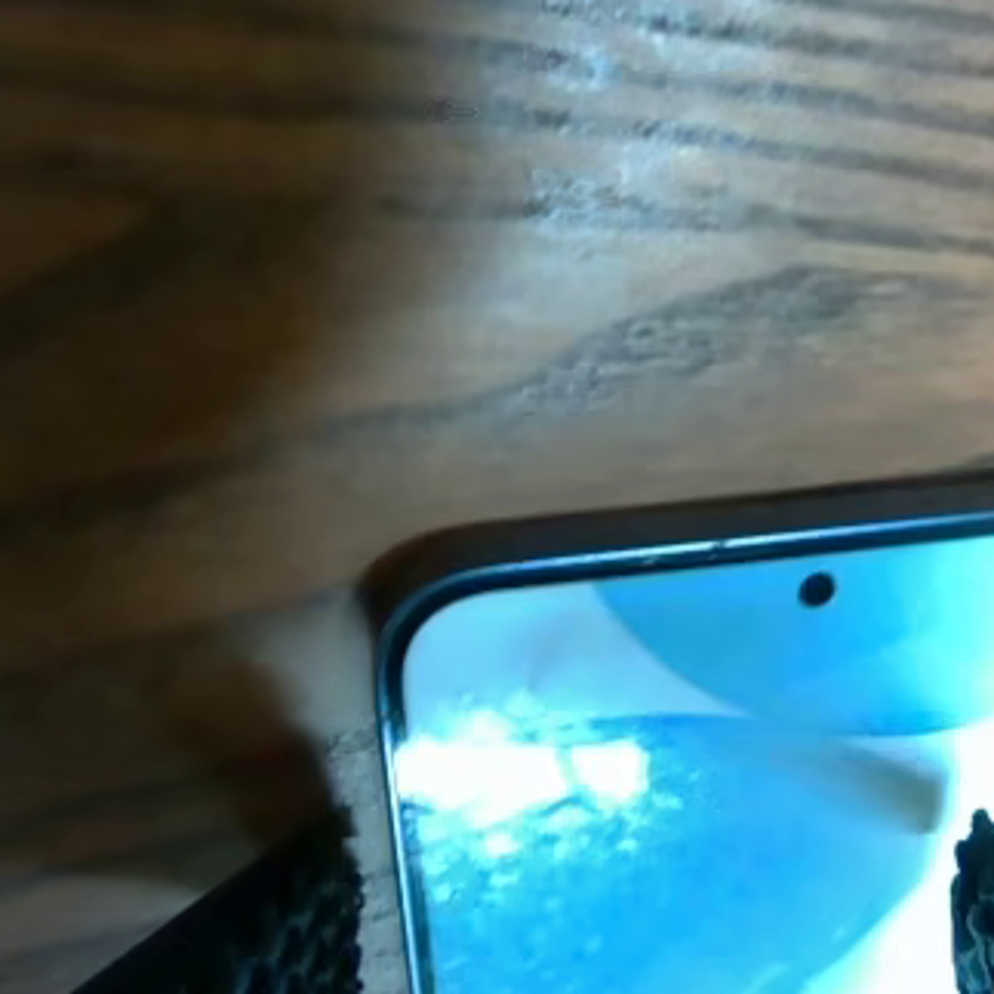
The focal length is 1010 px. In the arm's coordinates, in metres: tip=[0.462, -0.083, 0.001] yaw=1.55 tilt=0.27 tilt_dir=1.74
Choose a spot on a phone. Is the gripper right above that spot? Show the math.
Phone: at (721, 697)
Going straight down, the gripper lands at: (614, 880)
Offset right in the picture ≈ 0.010 m
Offset up in the picture ≈ 0.019 m
Picture right, in the arm's axes = (cos(yaw), sin(yaw)) = (cos(1.55), sin(1.55)) = (0.021, 1.000)
Picture up, in the arm's axes = (-sin(yaw), cos(yaw)) = (-1.000, 0.021)
Move = offset right * picture right + offset up * picture up = 0.010 * (0.021, 1.000) + 0.019 * (-1.000, 0.021) = (-0.019, 0.010) m
Target = tip + move = (0.462, -0.083) + (-0.019, 0.010) = (0.443, -0.073) m
Distance to move = sqrt((-0.019)^2 + 0.010^2) = 0.021 m
Lined up (within 0.02 m)? 0.021 >= 0.02, so no
